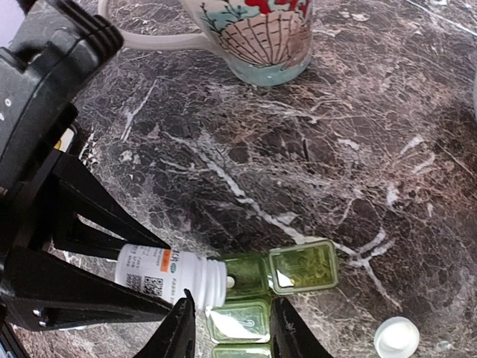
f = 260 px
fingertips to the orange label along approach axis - 2.8 cm
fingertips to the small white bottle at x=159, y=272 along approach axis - 2.1 cm
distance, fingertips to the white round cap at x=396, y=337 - 11.7 cm
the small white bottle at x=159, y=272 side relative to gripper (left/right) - Left
